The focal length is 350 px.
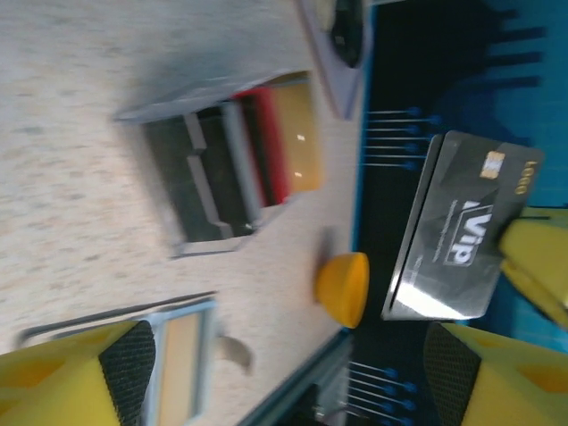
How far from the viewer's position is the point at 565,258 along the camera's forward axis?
147mm

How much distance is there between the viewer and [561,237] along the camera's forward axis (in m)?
0.148

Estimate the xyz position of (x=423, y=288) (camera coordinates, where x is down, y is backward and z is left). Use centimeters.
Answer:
(3.5, -15.9, -6.4)

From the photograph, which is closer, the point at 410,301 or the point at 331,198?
the point at 410,301

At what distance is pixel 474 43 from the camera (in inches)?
25.88

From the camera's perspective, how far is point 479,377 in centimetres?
7.1

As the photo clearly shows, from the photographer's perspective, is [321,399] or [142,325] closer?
[142,325]

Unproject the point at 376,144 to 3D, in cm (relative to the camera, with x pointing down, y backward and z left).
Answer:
(-14.6, -73.8, -19.6)

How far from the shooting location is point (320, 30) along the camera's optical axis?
439 mm

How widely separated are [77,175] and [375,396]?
2.428ft

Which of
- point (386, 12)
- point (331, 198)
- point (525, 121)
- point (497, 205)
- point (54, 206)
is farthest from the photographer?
point (386, 12)

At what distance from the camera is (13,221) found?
0.530 ft

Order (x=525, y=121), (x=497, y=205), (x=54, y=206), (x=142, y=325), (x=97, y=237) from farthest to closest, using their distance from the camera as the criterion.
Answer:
(x=525, y=121)
(x=97, y=237)
(x=54, y=206)
(x=497, y=205)
(x=142, y=325)

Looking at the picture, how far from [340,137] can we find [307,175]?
325mm

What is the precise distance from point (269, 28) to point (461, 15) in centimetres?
52.2

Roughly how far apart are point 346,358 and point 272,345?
37.6 centimetres

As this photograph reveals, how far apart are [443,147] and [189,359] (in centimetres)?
23.5

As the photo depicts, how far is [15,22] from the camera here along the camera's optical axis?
0.156m

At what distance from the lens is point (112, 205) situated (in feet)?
0.682

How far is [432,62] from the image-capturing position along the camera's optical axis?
2.267 ft

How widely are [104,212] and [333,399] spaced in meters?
0.617

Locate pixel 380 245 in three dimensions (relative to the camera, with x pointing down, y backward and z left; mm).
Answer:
(67, -731, -202)
